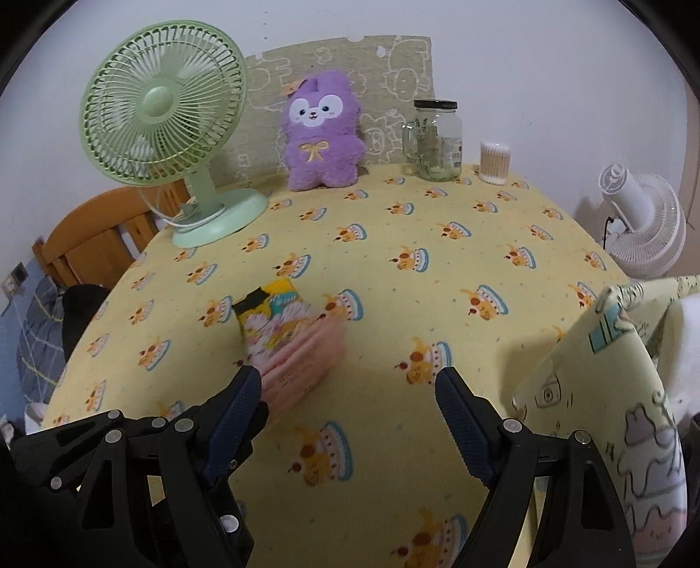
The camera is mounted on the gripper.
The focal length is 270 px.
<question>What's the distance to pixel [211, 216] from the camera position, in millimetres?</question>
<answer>347 millimetres</answer>
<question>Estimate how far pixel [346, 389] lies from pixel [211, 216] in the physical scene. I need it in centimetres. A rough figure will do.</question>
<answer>33 centimetres</answer>
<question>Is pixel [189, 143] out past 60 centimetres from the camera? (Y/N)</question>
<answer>N</answer>
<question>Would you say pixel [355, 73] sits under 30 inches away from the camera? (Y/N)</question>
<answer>Y</answer>
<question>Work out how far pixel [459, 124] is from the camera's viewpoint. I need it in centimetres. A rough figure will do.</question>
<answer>34 centimetres</answer>
